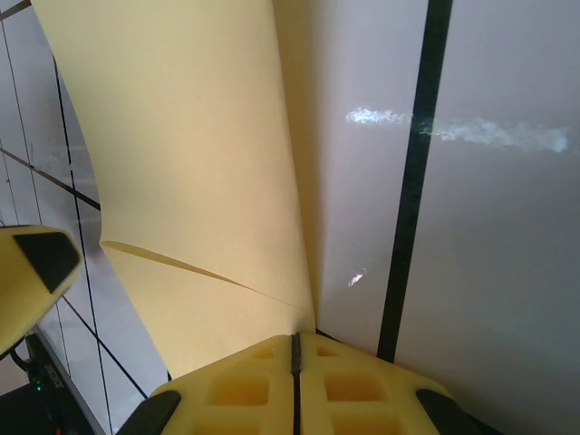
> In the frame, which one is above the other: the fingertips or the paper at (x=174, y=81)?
the paper at (x=174, y=81)
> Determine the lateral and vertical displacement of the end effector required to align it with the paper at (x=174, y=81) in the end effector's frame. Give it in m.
left: 0.037 m, up: 0.062 m
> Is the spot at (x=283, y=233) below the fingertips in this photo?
no
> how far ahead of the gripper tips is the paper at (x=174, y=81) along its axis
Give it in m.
approx. 0.048 m
